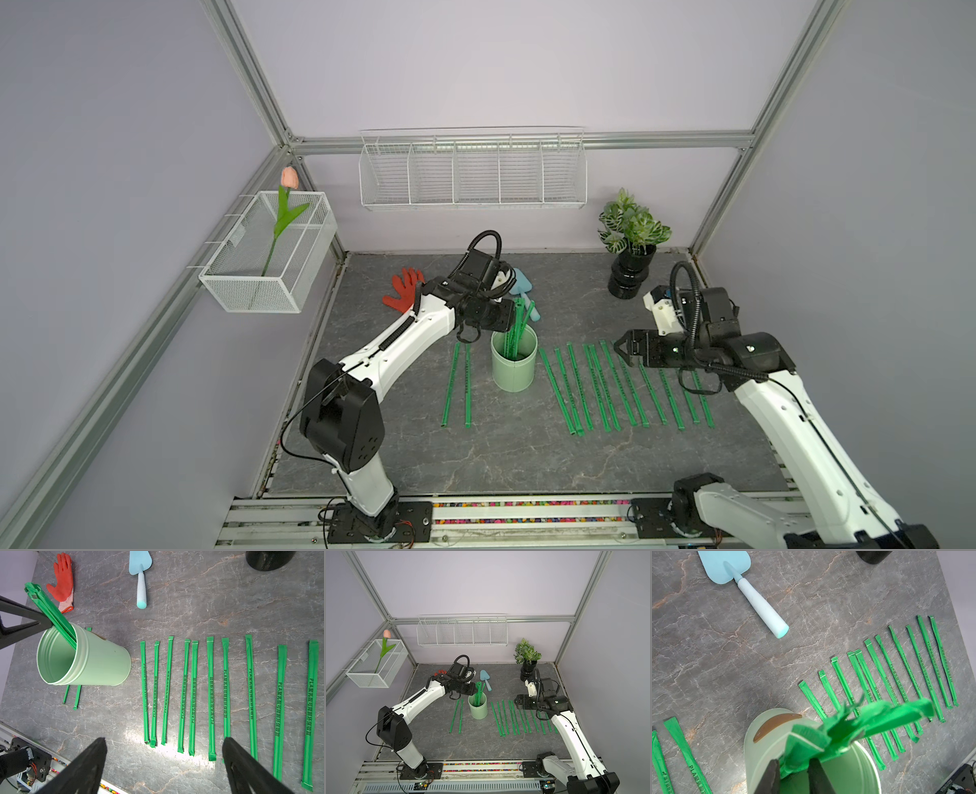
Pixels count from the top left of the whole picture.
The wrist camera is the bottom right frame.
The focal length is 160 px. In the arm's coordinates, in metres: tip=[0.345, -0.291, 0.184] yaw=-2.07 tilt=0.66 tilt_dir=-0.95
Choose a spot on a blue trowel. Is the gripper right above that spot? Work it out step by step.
Blue trowel: at (735, 570)
Where the gripper would land: (791, 767)
Offset right in the picture ≈ -0.042 m
Offset up in the picture ≈ 0.228 m
Picture right, in the arm's axes = (cos(yaw), sin(yaw)) = (cos(-2.07), sin(-2.07)) = (-0.479, -0.878)
Picture up, in the arm's axes = (-sin(yaw), cos(yaw)) = (0.878, -0.479)
Move = offset right · picture right + offset up · picture up = -0.042 · (-0.479, -0.878) + 0.228 · (0.878, -0.479) = (0.220, -0.072) m
Goal = tip + move = (0.345, -0.291) + (0.220, -0.072) = (0.565, -0.363) m
Length of the move = √(0.220² + (-0.072)²) = 0.231 m
Lined up (within 0.02 m)? 0.231 ≥ 0.02, so no
